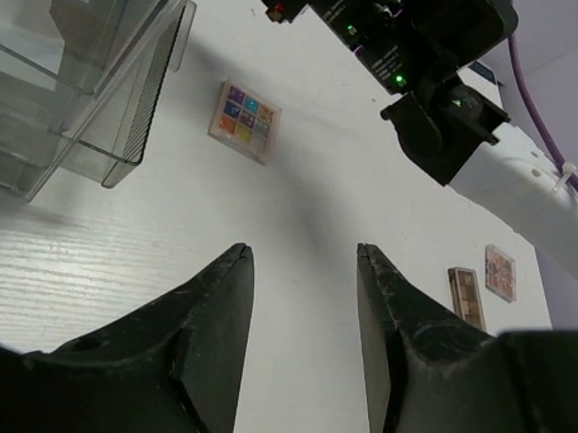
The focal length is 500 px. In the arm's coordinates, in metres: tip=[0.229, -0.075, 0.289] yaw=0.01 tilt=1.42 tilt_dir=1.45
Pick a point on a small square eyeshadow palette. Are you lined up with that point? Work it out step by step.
Small square eyeshadow palette: at (245, 120)
Going straight down, the gripper lands at: (39, 364)
Error right in the picture ≈ 0.134 m
Error up in the picture ≈ 0.262 m
Picture right, in the arm's axes = (cos(yaw), sin(yaw)) = (cos(0.01), sin(0.01)) = (1.000, 0.010)
Picture up, in the arm's axes = (-sin(yaw), cos(yaw)) = (-0.010, 1.000)
Move = error right × picture right + error up × picture up = 0.134 × (1.000, 0.010) + 0.262 × (-0.010, 1.000) = (0.131, 0.263) m
Target = tip + move = (0.229, -0.075) + (0.131, 0.263) = (0.360, 0.188) m
Distance to move = √(0.131² + 0.263²) = 0.294 m
Lined up (within 0.02 m)? 0.294 ≥ 0.02, so no
